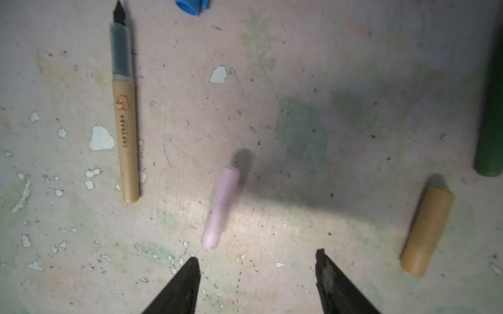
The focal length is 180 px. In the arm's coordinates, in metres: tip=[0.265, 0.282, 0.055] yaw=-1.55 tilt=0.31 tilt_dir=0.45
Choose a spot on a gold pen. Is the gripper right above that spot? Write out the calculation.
Gold pen: at (123, 81)
Spot straight below the gripper: (261, 225)
Offset right in the picture ≈ -0.087 m
Offset up in the picture ≈ 0.096 m
Picture right, in the arm's axes = (cos(yaw), sin(yaw)) = (cos(-1.55), sin(-1.55)) = (0.021, -1.000)
Picture up, in the arm's axes = (-sin(yaw), cos(yaw)) = (1.000, 0.021)
Move = offset right × picture right + offset up × picture up = -0.087 × (0.021, -1.000) + 0.096 × (1.000, 0.021) = (0.094, 0.089) m
Goal = tip + move = (0.265, 0.282) + (0.094, 0.089) = (0.359, 0.371) m
Length of the move = √(0.094² + 0.089²) = 0.129 m
Lined up (within 0.02 m)? 0.129 ≥ 0.02, so no
